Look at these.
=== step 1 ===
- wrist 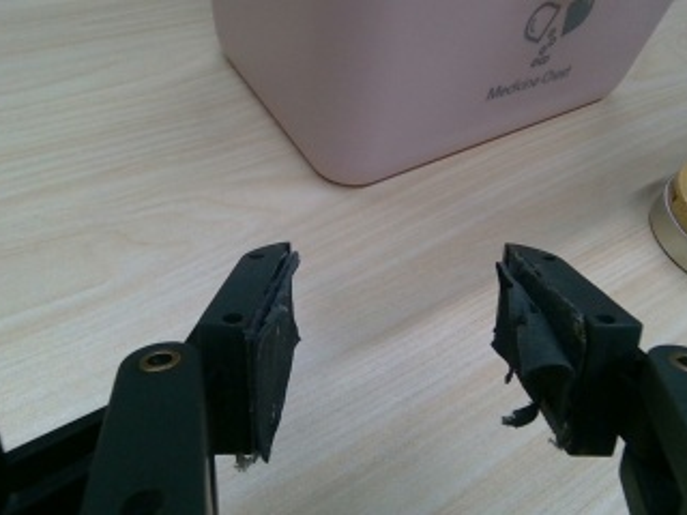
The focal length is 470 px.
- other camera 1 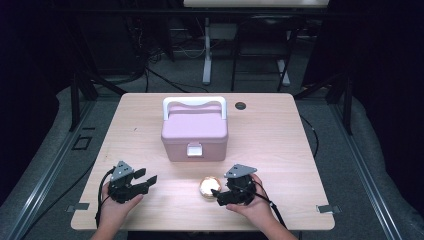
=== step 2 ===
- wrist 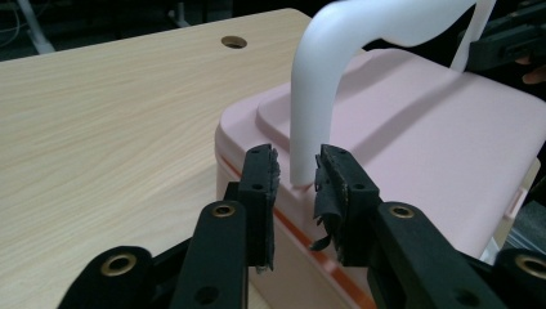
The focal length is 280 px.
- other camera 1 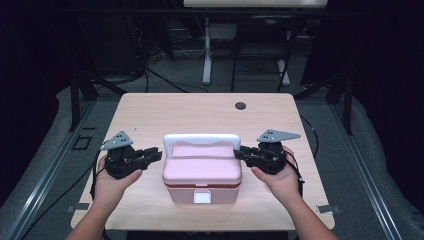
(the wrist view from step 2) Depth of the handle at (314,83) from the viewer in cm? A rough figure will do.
roughly 10 cm
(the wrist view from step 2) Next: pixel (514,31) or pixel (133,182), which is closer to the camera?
pixel (514,31)
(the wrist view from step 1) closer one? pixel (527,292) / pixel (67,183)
pixel (527,292)
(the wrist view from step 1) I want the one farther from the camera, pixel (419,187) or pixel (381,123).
pixel (419,187)
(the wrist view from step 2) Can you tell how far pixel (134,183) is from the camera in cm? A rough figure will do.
roughly 30 cm
